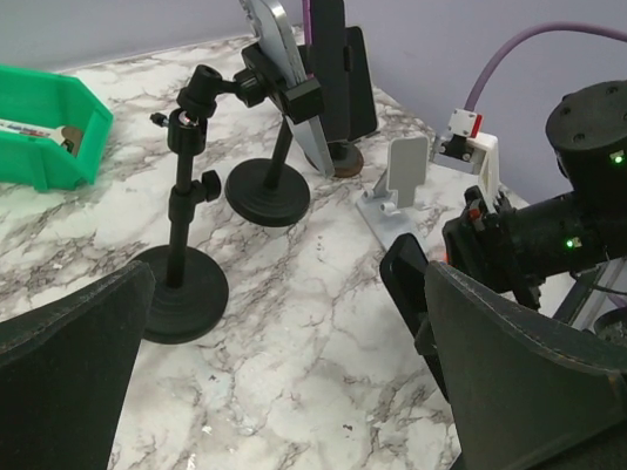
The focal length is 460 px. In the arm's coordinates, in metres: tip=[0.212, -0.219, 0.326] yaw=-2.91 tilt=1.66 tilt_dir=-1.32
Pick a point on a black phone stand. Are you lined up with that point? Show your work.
Black phone stand: at (267, 191)
Where the gripper would land if lowered vertically: below the image
Error right in the image ≈ 0.028 m
Error up in the image ≈ 0.346 m
Image right, in the arm's axes = (cos(yaw), sin(yaw)) = (cos(-2.91), sin(-2.91)) = (-0.973, -0.230)
Image up, in the arm's axes = (-sin(yaw), cos(yaw)) = (0.230, -0.973)
Move = error right × image right + error up × image up = 0.028 × (-0.973, -0.230) + 0.346 × (0.230, -0.973) = (0.052, -0.343) m
Goal = tip + move = (0.212, -0.219) + (0.052, -0.343) = (0.264, -0.562) m
Length of the move = √(0.052² + (-0.343)²) = 0.347 m
Lined up (within 0.02 m)? 0.347 ≥ 0.02, so no
